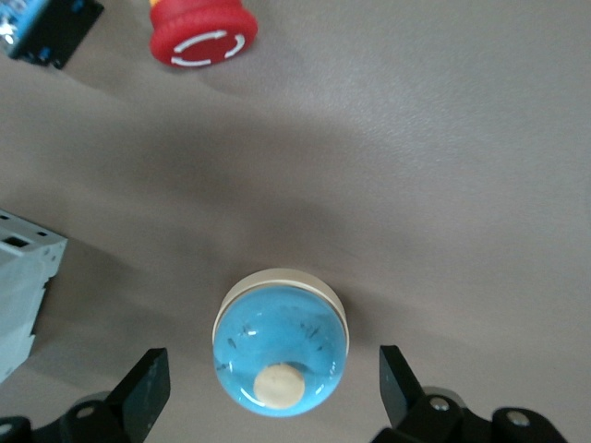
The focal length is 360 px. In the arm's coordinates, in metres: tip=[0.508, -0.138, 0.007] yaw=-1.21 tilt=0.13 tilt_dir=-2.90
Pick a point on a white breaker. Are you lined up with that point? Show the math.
White breaker: at (31, 251)
Where the gripper would land: (274, 352)
Gap right in the picture: about -0.095 m
Gap up in the picture: about 0.053 m
Picture right, in the arm's axes = (cos(yaw), sin(yaw)) = (cos(-1.21), sin(-1.21)) = (0.353, -0.936)
Picture up, in the arm's axes = (-sin(yaw), cos(yaw)) = (0.936, 0.353)
Move = gap right * picture right + gap up * picture up = -0.095 * (0.353, -0.936) + 0.053 * (0.936, 0.353) = (0.016, 0.108) m
New position = tip + move = (0.508, -0.138) + (0.016, 0.108) = (0.524, -0.030) m
Length of the move = sqrt(0.016^2 + 0.108^2) = 0.109 m
Lined up (within 0.02 m)? 0.109 >= 0.02, so no
